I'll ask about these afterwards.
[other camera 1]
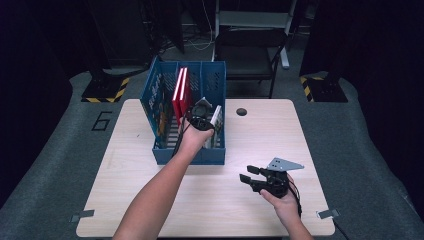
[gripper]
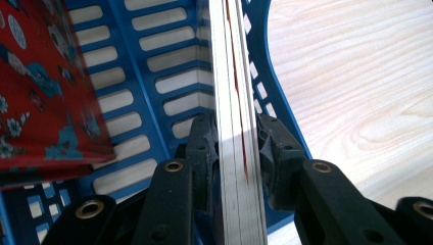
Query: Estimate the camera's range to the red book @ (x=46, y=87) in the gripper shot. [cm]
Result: Around 11.6 centimetres.
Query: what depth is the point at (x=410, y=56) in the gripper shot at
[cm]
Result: Around 28.7 centimetres.
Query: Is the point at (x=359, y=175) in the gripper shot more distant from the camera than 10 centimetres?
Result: Yep.
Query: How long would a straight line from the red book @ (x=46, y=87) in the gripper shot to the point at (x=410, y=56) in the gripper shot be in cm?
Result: Around 38.9 centimetres.
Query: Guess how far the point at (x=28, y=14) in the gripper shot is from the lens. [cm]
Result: Around 12.7 centimetres.
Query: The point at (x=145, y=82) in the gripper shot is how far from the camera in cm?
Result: Around 21.7 centimetres.
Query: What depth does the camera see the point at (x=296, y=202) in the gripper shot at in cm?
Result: Around 7.7 centimetres.
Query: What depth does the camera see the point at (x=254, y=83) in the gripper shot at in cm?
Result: Around 17.2 centimetres.
